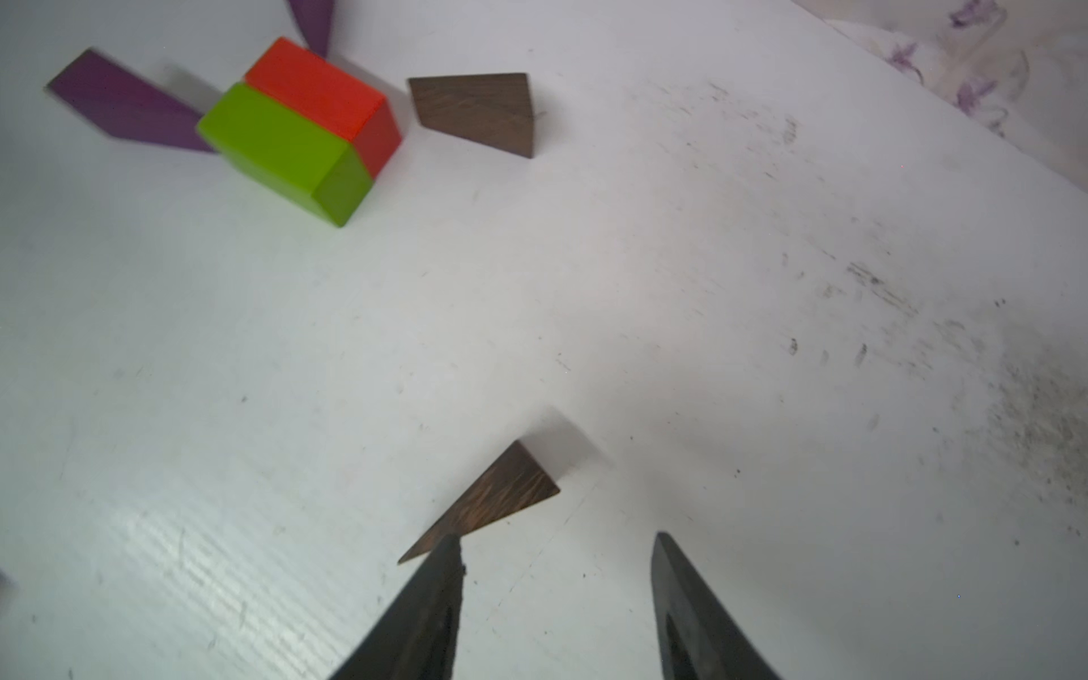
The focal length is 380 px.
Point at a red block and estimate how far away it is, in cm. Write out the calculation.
Position in the image: (289, 74)
Edge pixels: (313, 121), (348, 75)
Apparent size = √((348 − 313)² + (121 − 75)²) = 58 px
Actual size ≈ 2.7 cm
Distance from the camera = focal length × actual size ÷ apparent size = 380 × 2.7 ÷ 58 = 17.7 cm
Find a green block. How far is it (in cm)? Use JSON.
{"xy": [307, 164], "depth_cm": 16.9}
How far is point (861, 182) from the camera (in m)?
0.234
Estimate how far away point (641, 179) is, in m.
0.218
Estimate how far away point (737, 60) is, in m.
0.247
